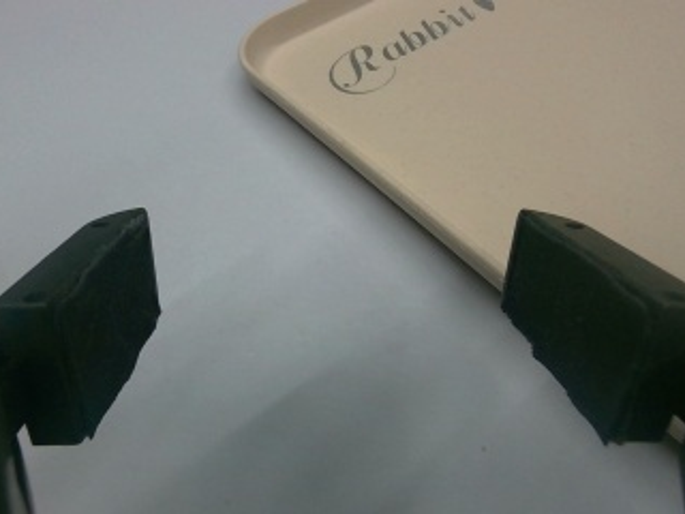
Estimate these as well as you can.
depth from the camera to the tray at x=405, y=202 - 0.15 meters
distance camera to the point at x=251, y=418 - 0.12 meters
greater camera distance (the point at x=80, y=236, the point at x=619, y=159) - the point at x=619, y=159
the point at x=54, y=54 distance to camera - 0.24 meters
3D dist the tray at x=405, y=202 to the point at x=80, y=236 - 0.10 meters
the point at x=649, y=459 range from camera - 0.11 meters
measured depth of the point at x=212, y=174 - 0.18 meters
